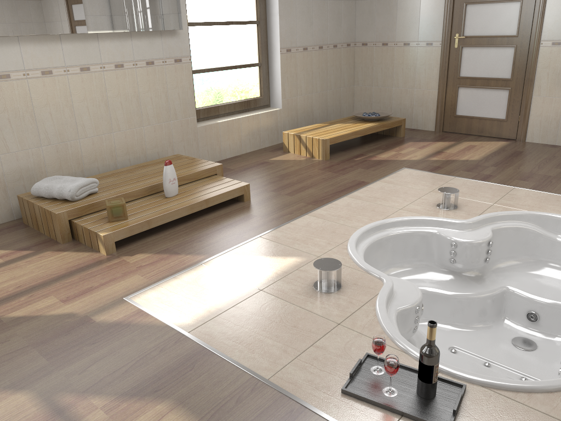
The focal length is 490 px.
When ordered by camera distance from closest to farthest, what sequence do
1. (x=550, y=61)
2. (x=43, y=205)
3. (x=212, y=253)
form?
(x=212, y=253) < (x=43, y=205) < (x=550, y=61)

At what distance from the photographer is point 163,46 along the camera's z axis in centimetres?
432

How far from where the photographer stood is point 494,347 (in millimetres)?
3072

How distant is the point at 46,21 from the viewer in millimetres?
3474

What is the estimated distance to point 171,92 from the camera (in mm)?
4485

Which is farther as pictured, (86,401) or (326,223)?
(326,223)

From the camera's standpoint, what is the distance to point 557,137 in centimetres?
520

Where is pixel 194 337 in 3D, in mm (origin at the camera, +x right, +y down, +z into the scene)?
(-390, 573, 2194)

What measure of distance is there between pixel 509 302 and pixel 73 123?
350cm

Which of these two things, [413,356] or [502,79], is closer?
[413,356]

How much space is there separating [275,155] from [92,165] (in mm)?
1921

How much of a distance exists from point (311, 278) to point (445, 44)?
4.19 metres

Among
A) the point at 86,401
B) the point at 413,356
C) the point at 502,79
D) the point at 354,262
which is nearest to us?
the point at 86,401

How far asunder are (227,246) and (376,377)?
146 centimetres

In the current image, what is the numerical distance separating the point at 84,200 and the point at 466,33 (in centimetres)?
455

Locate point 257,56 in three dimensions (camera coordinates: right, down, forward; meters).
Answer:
(-0.26, -1.73, 5.46)

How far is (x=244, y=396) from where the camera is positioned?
1.84 meters

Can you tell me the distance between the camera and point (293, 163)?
193 inches

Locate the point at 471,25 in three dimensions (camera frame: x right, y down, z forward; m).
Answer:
(2.15, -2.09, 5.48)

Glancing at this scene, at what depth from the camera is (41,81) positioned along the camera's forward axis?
11.8 feet

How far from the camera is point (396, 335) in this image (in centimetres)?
213

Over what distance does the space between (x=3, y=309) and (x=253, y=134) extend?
11.2 feet
